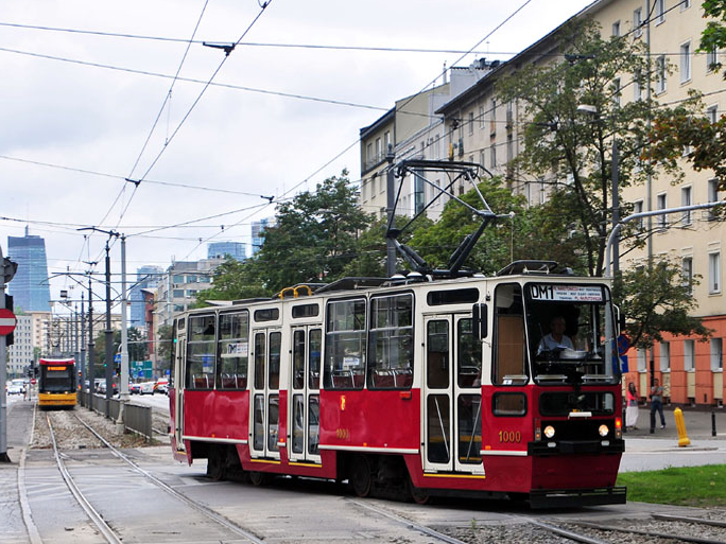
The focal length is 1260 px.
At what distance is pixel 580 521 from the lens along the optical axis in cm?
1470

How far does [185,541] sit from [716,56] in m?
40.2

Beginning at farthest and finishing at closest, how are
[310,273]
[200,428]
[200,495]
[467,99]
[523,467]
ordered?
[467,99] > [310,273] > [200,428] > [200,495] > [523,467]

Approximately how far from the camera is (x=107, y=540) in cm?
1388

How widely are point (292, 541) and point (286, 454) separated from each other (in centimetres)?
684

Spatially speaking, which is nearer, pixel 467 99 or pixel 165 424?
pixel 165 424

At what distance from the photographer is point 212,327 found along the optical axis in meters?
23.0

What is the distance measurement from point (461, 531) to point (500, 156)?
193 ft

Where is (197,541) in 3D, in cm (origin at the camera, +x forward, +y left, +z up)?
(1372, 180, -293)

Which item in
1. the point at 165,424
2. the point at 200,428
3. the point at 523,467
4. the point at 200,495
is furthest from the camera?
the point at 165,424

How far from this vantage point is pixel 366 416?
18.1 metres

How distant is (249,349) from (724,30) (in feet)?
31.1

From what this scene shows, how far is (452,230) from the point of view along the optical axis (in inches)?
2178

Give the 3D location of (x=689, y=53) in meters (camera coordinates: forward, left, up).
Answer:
(49.19, -12.80, 8.58)

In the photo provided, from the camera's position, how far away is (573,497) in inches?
618

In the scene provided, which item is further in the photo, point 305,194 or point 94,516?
point 305,194

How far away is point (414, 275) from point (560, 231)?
20.0 meters

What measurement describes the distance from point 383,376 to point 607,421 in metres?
3.47

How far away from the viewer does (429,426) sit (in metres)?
16.9

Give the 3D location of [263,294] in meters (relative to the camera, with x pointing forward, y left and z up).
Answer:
(67.13, 5.28, -1.19)

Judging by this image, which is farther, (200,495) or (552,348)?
(200,495)

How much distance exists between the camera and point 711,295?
53.6 metres

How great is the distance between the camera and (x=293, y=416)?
794 inches
